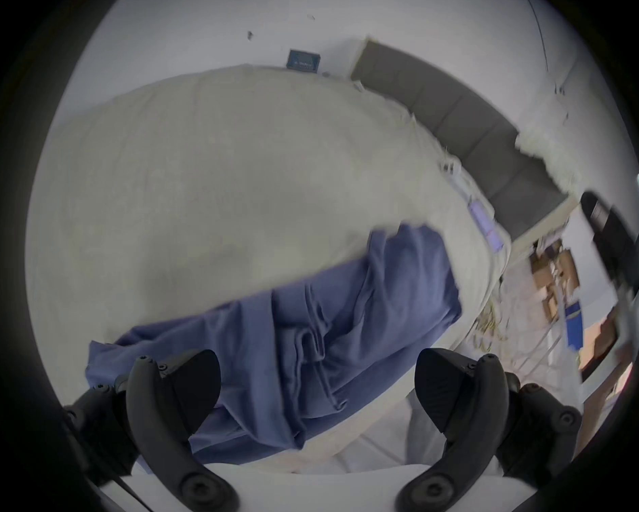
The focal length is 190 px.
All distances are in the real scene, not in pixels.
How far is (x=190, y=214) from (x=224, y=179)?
66 mm

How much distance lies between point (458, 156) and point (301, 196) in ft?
2.10

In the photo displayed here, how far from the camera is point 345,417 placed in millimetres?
151

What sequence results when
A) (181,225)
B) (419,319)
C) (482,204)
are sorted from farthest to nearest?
(482,204) > (419,319) > (181,225)

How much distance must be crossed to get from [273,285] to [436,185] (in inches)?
18.16

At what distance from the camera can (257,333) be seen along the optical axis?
157mm

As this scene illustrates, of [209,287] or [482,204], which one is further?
[482,204]

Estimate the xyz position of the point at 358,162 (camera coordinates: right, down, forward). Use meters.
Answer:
(0.073, -0.175, 0.327)

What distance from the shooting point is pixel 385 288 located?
0.20 metres

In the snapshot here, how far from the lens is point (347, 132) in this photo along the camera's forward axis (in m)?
0.37

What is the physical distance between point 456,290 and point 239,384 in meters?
0.31

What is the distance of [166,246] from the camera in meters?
0.16

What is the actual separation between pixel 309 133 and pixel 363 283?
0.980 ft

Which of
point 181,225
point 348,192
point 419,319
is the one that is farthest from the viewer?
point 348,192

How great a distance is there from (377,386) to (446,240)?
295 millimetres

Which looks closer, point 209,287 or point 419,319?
point 209,287

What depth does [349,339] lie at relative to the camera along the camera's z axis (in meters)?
0.17

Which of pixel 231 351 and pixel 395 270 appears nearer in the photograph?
pixel 231 351

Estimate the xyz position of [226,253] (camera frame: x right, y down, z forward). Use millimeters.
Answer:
(-95, -3, 181)

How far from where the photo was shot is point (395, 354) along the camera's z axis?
0.644ft

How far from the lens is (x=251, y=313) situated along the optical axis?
16.2 cm

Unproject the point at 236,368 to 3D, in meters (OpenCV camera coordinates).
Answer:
(-0.072, 0.098, 0.139)

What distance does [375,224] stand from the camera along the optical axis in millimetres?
271
